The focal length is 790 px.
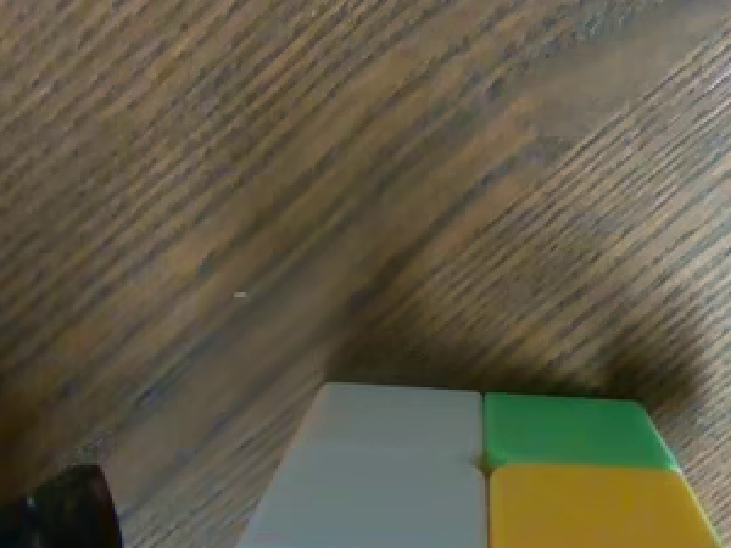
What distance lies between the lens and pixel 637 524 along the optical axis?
0.275 feet

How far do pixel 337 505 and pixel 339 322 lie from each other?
0.04m

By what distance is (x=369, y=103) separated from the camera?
118mm

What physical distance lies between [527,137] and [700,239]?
31 mm

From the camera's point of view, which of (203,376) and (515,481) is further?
(203,376)

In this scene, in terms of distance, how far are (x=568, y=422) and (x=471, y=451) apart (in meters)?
0.02

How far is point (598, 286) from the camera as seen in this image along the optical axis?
0.389ft

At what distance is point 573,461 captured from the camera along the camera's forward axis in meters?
0.10

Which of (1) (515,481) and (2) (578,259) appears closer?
(1) (515,481)

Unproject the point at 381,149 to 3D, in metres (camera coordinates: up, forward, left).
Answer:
(0.019, 0.119, -0.003)

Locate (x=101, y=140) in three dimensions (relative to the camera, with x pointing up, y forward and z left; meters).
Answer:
(0.020, 0.125, 0.039)

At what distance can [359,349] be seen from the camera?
12.6 centimetres

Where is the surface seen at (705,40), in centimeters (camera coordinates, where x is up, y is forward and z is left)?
(3.5, 10.9, -5.0)

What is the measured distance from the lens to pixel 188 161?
0.406 feet

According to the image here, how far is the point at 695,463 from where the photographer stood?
122mm

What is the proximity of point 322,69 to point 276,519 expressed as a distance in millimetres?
65

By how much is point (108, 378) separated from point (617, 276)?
0.265 ft

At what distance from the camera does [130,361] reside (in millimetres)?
131

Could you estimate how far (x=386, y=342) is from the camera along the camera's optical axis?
0.12m
